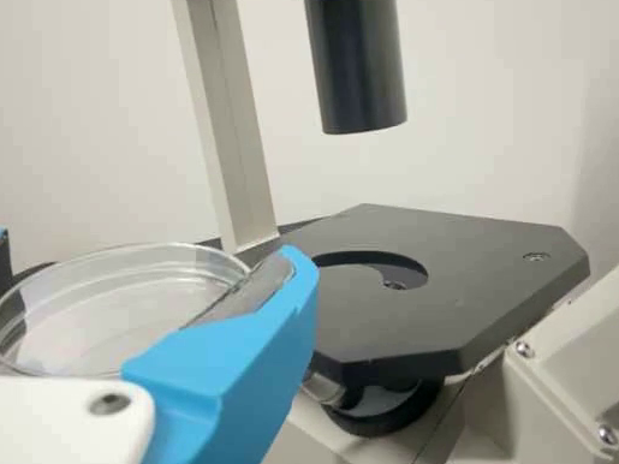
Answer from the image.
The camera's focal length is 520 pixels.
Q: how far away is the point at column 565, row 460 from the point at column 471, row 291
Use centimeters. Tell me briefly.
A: Close to 7.8 cm.
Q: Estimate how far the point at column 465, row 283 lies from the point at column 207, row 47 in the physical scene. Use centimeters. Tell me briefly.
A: Around 23.2 cm, point to point.
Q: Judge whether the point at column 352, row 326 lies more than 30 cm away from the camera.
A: no
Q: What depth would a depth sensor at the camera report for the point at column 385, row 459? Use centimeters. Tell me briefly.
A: About 28.4 cm from the camera.
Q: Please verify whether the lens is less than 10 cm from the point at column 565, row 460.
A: no
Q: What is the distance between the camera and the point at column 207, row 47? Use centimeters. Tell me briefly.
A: 35.7 cm.
